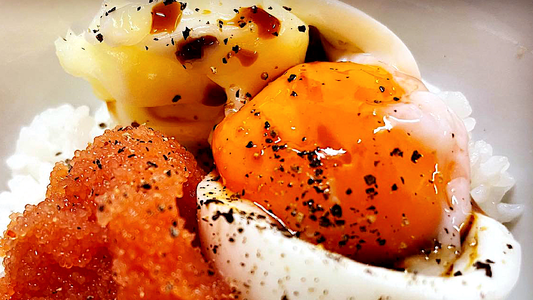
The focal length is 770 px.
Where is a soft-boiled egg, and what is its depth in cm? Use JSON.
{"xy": [352, 221], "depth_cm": 11.1}
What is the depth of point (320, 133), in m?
0.11
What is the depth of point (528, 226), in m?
0.14
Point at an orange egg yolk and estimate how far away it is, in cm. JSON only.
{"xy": [336, 161], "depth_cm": 11.2}
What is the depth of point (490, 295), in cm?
10.8
